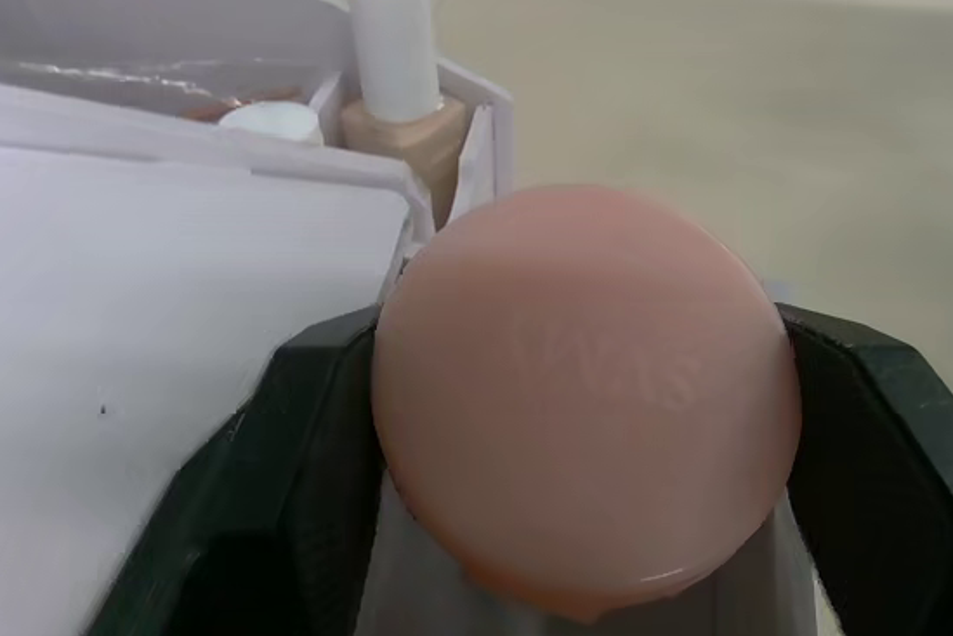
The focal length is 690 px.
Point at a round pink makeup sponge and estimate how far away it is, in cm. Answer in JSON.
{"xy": [585, 404], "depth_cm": 8.2}
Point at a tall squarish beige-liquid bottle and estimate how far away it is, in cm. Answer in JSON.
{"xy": [400, 117], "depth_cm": 21.6}
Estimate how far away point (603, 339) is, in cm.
8.5
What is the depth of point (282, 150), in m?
0.138
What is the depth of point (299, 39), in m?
0.232
